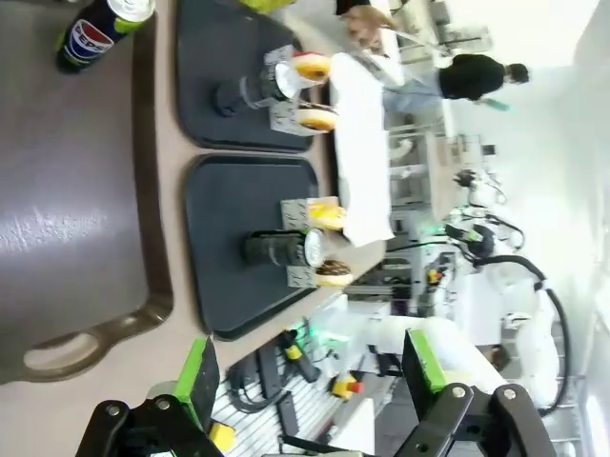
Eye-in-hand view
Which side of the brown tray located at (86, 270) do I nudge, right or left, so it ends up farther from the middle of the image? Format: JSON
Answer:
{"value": "right"}
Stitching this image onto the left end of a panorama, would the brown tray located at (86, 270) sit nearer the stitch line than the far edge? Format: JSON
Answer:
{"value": "no"}
